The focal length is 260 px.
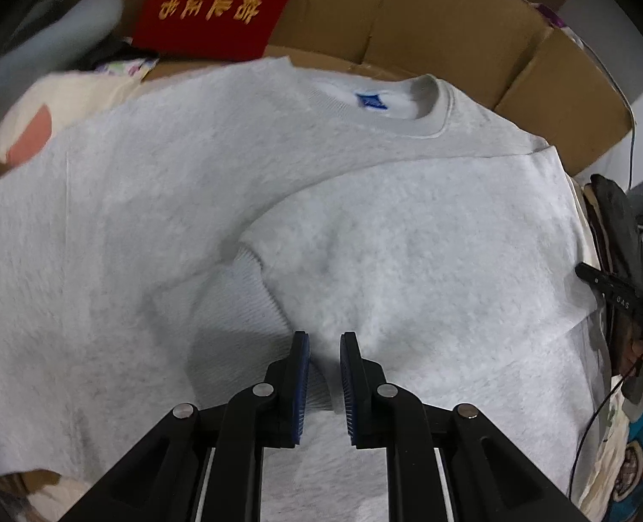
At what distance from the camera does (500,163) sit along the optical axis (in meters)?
0.226

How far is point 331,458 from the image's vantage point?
0.385 ft

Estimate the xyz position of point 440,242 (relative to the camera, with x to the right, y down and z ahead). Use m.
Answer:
(0.082, -0.014, 0.168)

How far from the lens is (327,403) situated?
118mm

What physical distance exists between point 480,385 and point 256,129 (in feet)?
0.797

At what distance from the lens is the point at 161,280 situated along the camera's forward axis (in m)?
0.130

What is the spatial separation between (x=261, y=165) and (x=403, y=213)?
102 millimetres

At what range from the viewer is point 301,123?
0.187 metres

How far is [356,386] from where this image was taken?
8.0 cm

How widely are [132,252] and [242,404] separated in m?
0.122

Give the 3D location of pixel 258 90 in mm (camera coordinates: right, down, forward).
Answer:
(-54, -150, 189)

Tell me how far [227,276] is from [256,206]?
0.161ft

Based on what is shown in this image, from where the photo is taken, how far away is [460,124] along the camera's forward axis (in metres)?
0.239

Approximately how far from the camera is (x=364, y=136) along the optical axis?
0.640 feet

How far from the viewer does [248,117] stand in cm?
17.9

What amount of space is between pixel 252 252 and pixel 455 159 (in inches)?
7.87

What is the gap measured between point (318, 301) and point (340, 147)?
0.121 meters

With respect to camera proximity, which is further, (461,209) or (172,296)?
(461,209)

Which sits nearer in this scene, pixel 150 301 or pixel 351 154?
pixel 150 301

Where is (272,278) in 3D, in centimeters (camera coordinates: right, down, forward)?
(-2.5, 0.9, 13.5)

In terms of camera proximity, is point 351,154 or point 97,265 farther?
point 351,154
